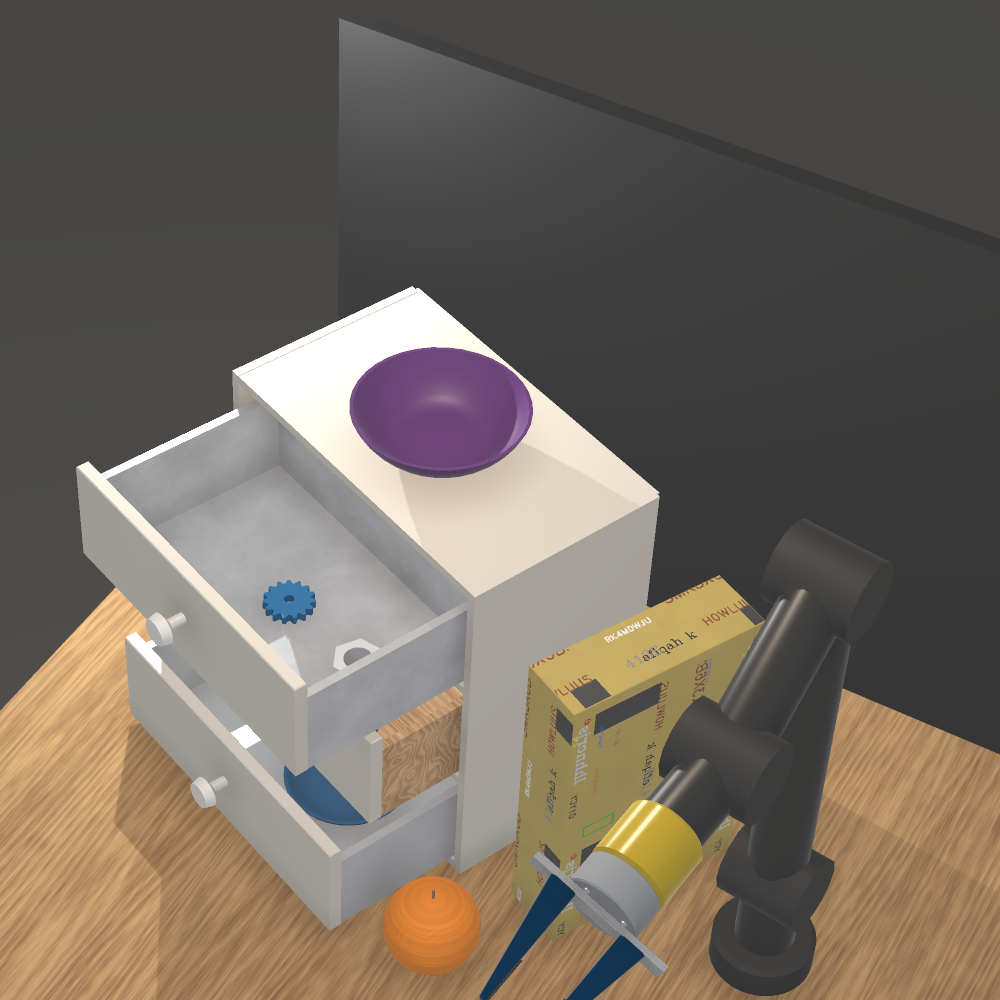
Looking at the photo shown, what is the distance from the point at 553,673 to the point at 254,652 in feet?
0.783

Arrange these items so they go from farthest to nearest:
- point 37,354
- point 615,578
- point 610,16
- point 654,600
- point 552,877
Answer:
1. point 610,16
2. point 37,354
3. point 654,600
4. point 615,578
5. point 552,877

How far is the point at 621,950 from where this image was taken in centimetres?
184.1

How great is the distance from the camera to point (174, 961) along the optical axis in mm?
2260

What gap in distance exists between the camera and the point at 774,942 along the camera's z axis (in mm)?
2236

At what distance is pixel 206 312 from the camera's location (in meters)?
4.038

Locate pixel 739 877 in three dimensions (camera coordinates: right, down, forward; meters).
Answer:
(0.196, 0.309, 2.193)

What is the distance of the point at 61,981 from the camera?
2241 mm

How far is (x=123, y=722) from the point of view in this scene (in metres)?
2.449

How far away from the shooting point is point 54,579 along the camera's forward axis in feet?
11.886

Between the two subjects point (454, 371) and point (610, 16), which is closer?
point (454, 371)

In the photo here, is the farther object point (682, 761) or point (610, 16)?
point (610, 16)

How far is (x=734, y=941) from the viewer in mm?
2258

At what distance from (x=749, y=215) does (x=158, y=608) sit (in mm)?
679

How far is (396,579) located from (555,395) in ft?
1.735

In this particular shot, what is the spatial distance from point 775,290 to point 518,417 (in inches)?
15.86

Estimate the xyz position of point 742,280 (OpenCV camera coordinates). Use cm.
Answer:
(22.8, -20.7, 252.3)

